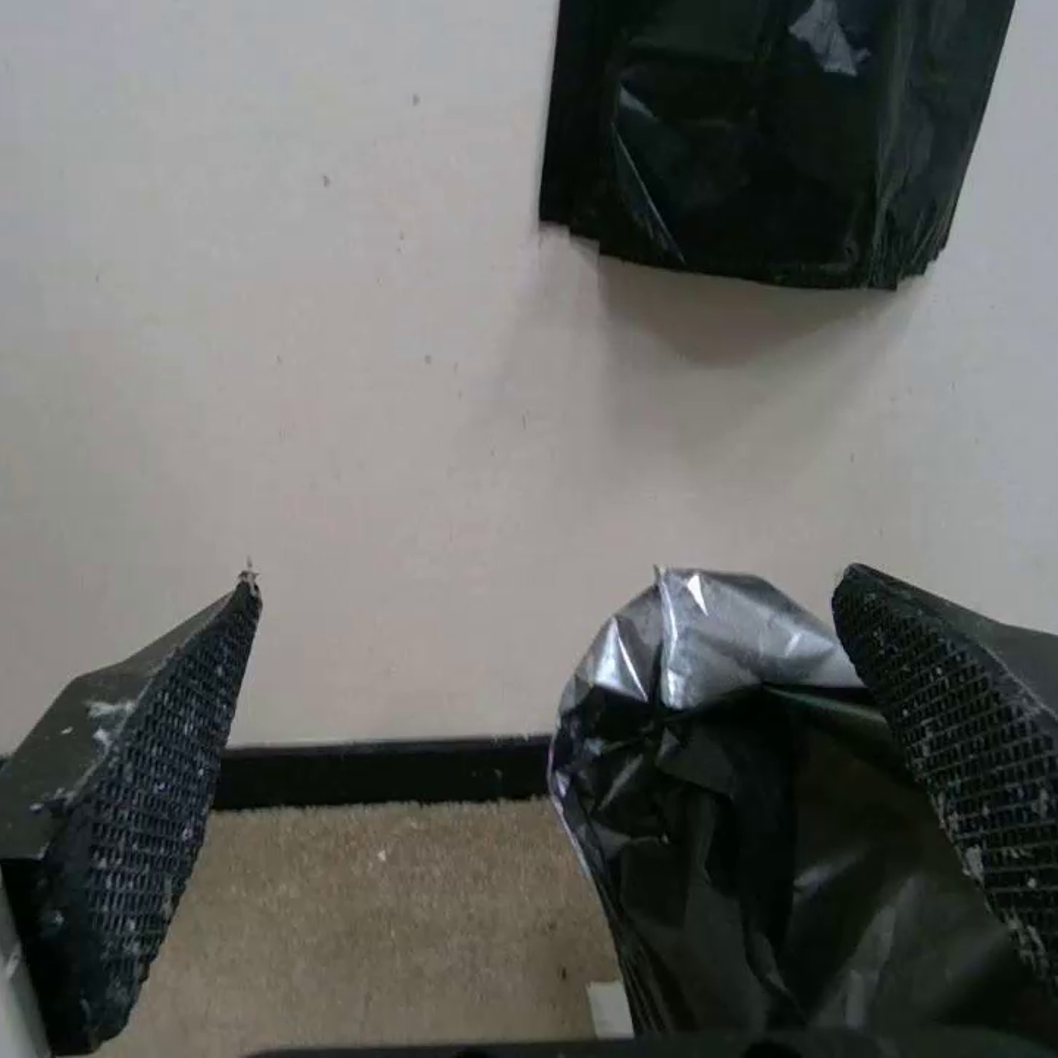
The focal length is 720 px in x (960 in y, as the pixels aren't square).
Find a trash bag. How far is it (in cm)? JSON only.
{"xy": [772, 141], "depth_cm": 46.1}
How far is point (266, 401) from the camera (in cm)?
54.6
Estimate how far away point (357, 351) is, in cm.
54.1
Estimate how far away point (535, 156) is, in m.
0.503
